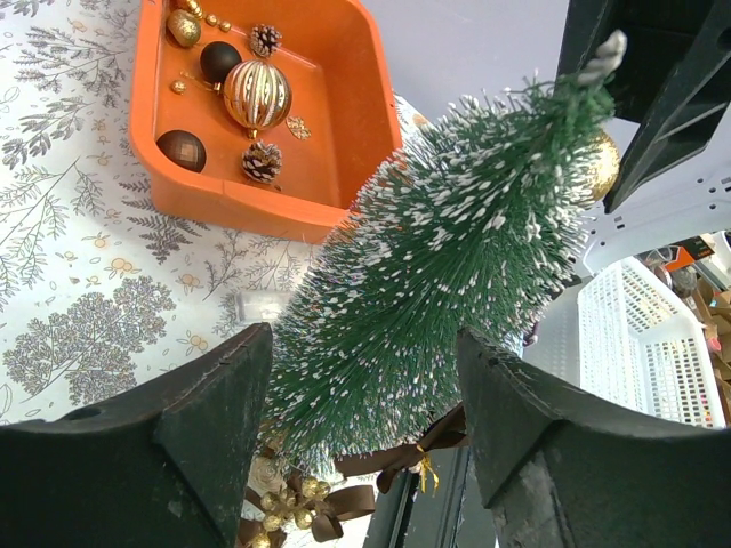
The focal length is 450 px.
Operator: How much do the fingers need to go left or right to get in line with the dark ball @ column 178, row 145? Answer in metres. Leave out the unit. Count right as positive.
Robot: -0.178
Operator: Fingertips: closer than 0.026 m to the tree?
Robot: No.
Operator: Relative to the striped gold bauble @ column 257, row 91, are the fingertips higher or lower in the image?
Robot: Lower.
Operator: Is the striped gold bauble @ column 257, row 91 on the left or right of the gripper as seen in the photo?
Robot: left
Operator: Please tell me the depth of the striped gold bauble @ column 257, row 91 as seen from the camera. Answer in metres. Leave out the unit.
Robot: 0.483
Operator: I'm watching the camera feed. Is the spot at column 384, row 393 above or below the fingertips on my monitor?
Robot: Below.
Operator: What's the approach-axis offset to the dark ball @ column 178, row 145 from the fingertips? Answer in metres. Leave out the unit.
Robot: 0.284
